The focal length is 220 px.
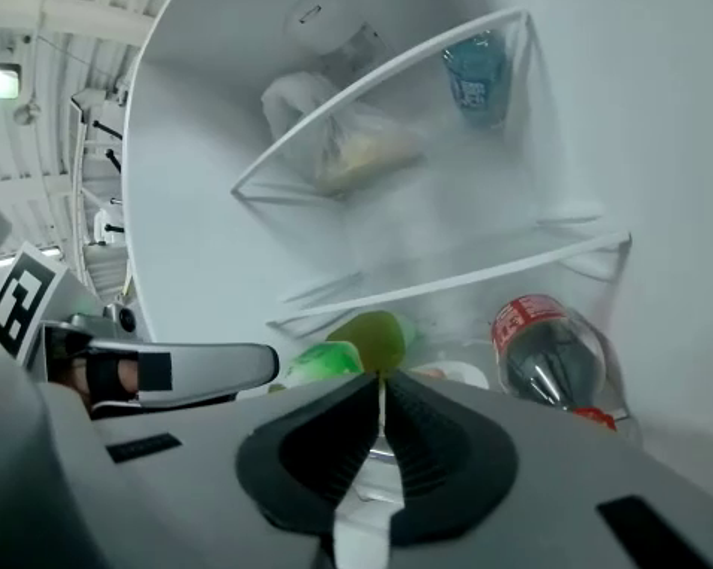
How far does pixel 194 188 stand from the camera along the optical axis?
0.253 m

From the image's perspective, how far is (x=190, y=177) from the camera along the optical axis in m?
0.248

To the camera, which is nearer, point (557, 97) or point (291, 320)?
point (557, 97)

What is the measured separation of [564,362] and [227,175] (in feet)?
1.497

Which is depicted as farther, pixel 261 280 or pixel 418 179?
pixel 418 179

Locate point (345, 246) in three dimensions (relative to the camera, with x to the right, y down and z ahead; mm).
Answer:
(-26, -85, 502)

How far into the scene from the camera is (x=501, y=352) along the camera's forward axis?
197mm

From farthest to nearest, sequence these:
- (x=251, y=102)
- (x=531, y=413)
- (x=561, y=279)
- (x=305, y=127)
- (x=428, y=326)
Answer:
(x=428, y=326) > (x=251, y=102) > (x=561, y=279) > (x=305, y=127) > (x=531, y=413)

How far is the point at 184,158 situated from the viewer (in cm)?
24.0

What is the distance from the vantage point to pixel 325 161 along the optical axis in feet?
1.271

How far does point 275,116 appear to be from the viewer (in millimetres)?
312

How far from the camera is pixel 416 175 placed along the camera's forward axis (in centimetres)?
40.7

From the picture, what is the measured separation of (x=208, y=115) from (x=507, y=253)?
1.838ft

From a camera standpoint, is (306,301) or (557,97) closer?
(557,97)

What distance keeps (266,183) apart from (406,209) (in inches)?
10.64

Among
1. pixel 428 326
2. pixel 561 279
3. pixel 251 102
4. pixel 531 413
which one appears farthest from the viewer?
pixel 428 326

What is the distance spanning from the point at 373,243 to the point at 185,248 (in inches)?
14.08

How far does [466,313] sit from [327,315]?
27.8cm

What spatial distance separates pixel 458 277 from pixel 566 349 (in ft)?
0.397

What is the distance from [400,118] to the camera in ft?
1.219

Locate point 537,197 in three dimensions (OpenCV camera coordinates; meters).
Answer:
(0.282, -0.135, 0.273)

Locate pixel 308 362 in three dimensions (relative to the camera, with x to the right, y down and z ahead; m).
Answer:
(-0.060, 0.095, 0.271)

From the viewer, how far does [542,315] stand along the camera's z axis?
0.585 feet
